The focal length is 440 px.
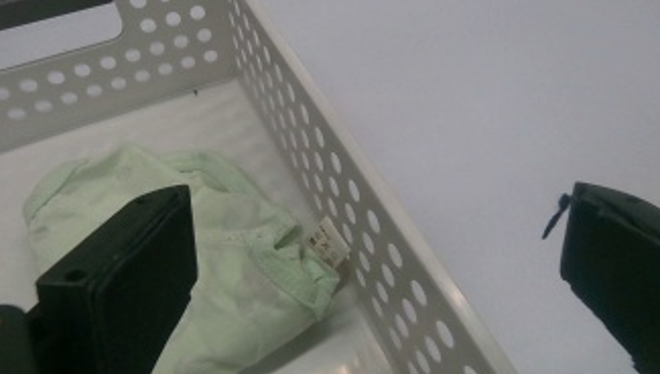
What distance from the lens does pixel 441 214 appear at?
0.241 m

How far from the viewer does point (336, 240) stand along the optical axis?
20.1cm

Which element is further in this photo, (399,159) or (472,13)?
(472,13)

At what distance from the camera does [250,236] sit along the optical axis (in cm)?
20.0

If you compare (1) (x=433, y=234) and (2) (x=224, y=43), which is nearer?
(1) (x=433, y=234)

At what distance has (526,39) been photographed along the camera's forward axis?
1.067 feet

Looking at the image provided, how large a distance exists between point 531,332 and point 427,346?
0.262 ft

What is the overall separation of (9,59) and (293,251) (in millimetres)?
279

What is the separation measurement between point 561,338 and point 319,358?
0.365ft

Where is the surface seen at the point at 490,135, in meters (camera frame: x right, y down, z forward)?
(0.100, -0.032, 0.273)

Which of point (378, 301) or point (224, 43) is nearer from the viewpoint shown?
point (378, 301)

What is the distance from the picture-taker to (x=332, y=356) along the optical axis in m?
0.198

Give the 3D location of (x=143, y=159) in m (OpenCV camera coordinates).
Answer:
(-0.099, -0.015, 0.233)

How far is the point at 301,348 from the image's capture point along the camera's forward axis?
20.0cm

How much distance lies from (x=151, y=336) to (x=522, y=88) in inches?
11.31

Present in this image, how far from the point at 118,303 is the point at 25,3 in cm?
22.6

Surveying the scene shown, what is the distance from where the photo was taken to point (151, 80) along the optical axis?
0.911 ft

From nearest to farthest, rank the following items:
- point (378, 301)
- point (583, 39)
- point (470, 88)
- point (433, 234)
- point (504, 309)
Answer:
point (378, 301)
point (504, 309)
point (433, 234)
point (470, 88)
point (583, 39)

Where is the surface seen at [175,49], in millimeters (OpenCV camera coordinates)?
(-96, -85, 271)

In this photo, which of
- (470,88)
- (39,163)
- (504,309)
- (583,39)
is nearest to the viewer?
(504,309)

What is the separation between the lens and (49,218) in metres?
0.215

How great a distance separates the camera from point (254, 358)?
18.1 centimetres

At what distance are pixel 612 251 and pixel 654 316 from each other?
0.040ft
